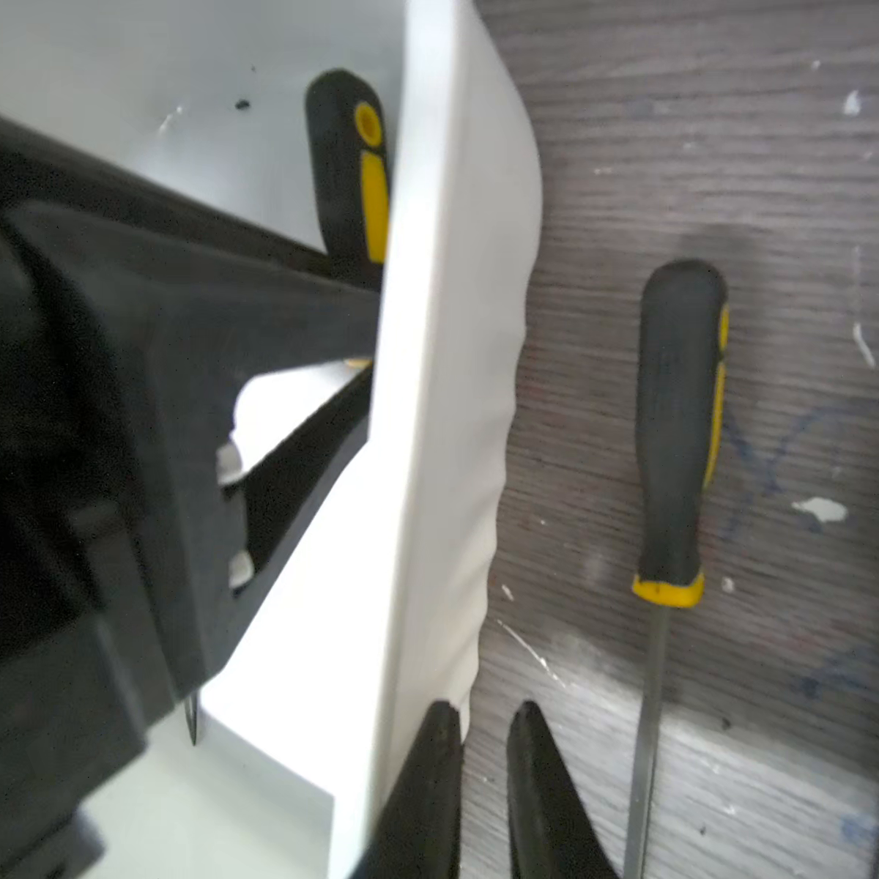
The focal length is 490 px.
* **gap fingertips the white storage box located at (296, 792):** 11 cm
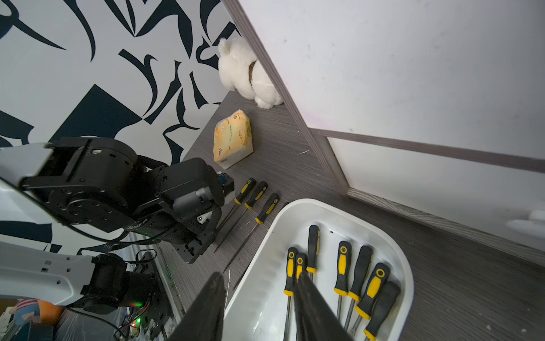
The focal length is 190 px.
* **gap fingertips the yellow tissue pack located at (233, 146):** 39 cm
